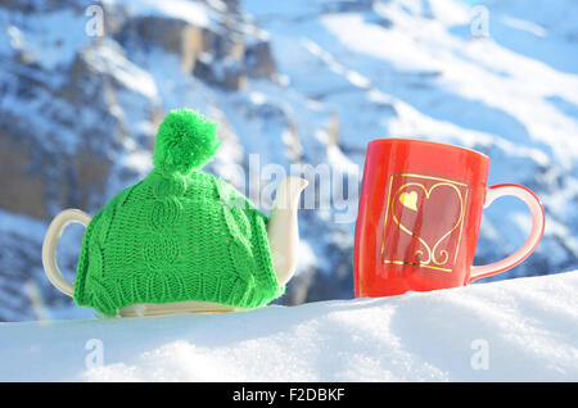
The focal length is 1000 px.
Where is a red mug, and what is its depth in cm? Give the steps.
Location: (427, 218)
Endpoints: (355, 248), (525, 187)
Apparent size = √((525 - 355)² + (248 - 187)²) = 181 px
True size ≈ 13.2 cm
Depth = focal length × true size / apparent size = 1000 × 13.2 / 181 = 72.9 cm
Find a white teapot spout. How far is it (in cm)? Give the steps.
Location: (285, 229)
Endpoints: (280, 284), (289, 177)
Apparent size = √((289 - 280)² + (284 - 177)²) = 107 px
True size ≈ 8.1 cm
Depth = focal length × true size / apparent size = 1000 × 8.1 / 107 = 75.7 cm
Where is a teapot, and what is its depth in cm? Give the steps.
Location: (181, 238)
Endpoints: (43, 263), (297, 209)
Apparent size = √((297 - 43)² + (263 - 209)²) = 260 px
True size ≈ 18.9 cm
Depth = focal length × true size / apparent size = 1000 × 18.9 / 260 = 72.7 cm
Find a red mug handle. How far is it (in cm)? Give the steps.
Location: (531, 240)
Endpoints: (496, 273), (528, 189)
Apparent size = √((528 - 496)² + (273 - 189)²) = 90 px
True size ≈ 6.7 cm
Depth = focal length × true size / apparent size = 1000 × 6.7 / 90 = 74.4 cm
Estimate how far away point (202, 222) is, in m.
0.722
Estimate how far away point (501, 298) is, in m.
0.623
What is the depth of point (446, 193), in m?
0.722
